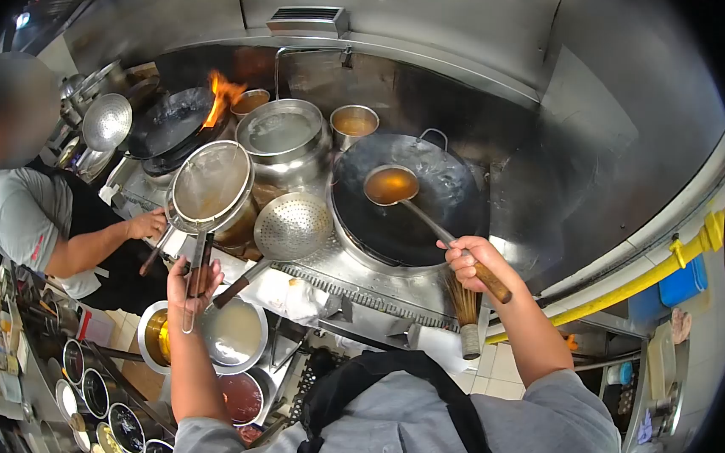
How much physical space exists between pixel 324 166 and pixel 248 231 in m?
0.355

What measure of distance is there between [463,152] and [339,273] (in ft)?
2.091

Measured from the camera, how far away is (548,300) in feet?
1.573

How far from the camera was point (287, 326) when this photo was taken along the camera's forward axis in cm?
139.5

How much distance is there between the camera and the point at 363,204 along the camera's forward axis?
2.408 feet

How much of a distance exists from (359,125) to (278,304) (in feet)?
2.293

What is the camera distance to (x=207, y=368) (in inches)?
12.91

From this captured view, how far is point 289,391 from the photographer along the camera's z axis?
110.5cm

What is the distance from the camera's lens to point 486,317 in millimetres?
646

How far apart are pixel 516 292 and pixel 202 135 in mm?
1067

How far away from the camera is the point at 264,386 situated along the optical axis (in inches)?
29.12

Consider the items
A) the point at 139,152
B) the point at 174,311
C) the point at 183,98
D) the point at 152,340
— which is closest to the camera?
the point at 174,311

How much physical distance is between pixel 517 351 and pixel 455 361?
28.6 cm

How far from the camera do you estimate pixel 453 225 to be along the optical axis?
0.760 metres

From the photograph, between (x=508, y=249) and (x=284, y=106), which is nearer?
(x=508, y=249)

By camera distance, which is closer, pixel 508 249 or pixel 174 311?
pixel 174 311

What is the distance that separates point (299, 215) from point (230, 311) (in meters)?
0.441

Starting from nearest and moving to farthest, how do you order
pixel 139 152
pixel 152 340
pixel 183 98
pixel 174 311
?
pixel 174 311 → pixel 152 340 → pixel 139 152 → pixel 183 98

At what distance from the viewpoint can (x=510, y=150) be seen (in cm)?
81.5

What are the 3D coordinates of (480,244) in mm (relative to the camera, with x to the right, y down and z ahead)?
(198, 29, 405)

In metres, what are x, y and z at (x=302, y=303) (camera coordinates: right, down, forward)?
(-0.140, 0.182, 0.589)

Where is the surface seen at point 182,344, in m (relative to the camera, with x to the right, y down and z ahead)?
(-0.299, 0.194, 0.326)

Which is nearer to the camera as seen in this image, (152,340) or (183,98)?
(152,340)
